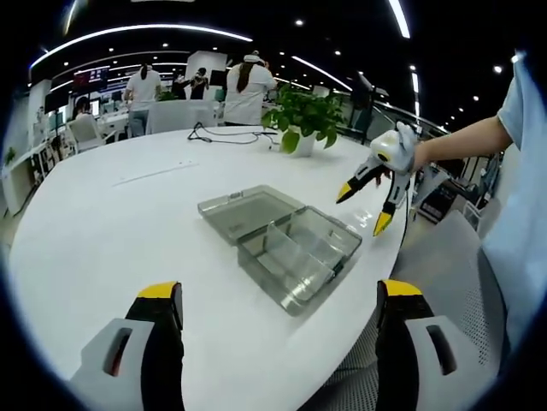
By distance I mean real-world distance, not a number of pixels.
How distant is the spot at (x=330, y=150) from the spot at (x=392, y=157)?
Approx. 83.8 centimetres.
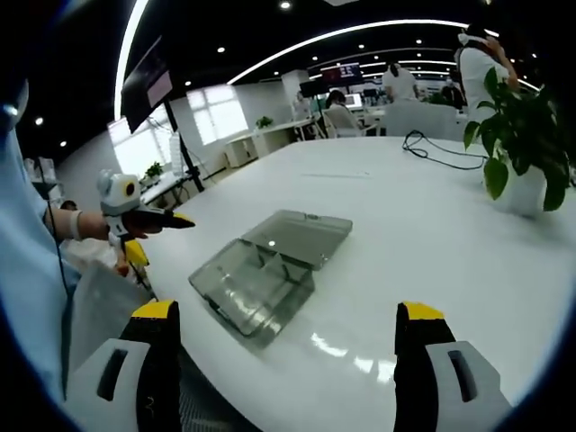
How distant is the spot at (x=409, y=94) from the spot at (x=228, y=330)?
Approx. 241.3 centimetres.
